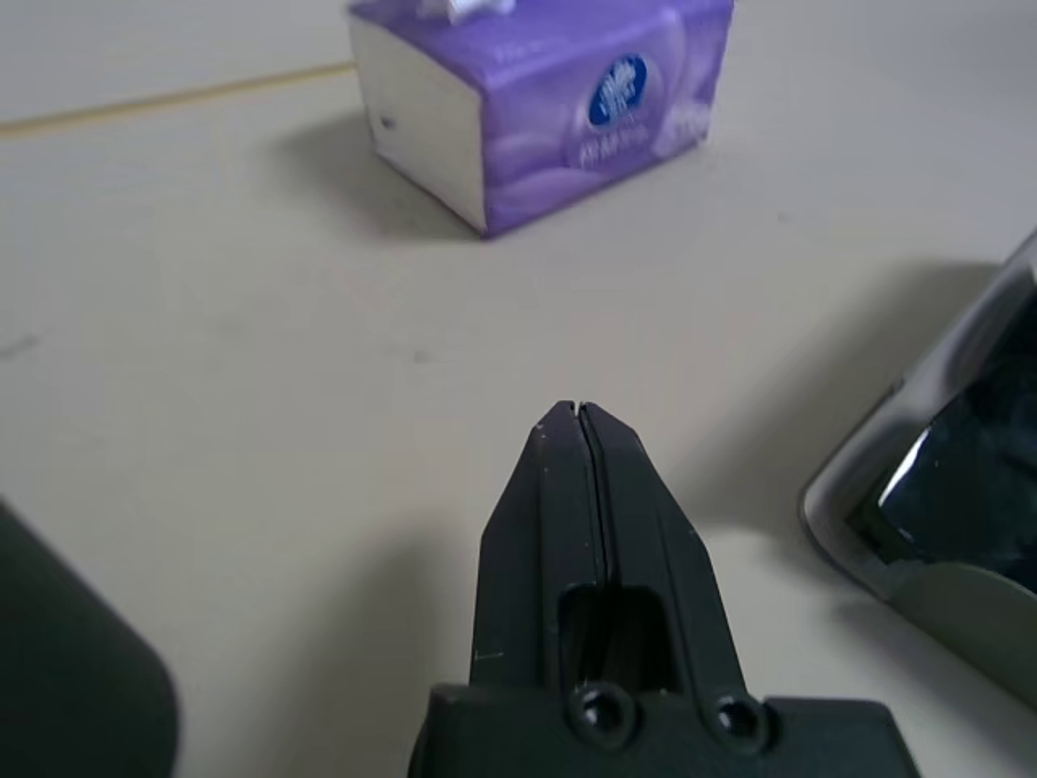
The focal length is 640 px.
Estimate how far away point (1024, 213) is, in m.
0.248
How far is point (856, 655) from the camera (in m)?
0.144
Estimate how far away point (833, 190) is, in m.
0.262
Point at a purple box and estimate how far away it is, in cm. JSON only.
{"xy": [516, 112], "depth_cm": 21.0}
